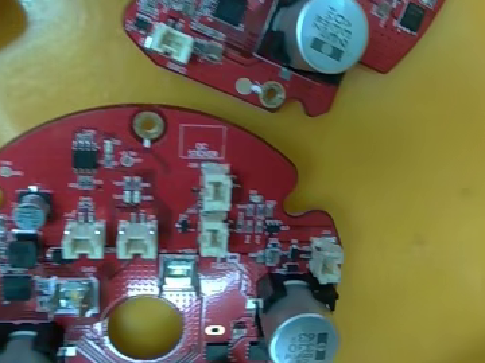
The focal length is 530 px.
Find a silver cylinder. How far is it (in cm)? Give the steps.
Location: (297, 332)
Opposite edges: (266, 338), (329, 318)
Size in pixels = sqrt((329 - 266)**2 + (338 - 318)**2) = 66 px
Physical size ~ 1.4 cm
Depth = focal length * physical size / size in pixels = 530 * 1.4 / 66 = 11.2 cm
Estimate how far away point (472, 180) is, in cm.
13.9
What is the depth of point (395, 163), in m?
0.14
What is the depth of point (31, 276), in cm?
11.8
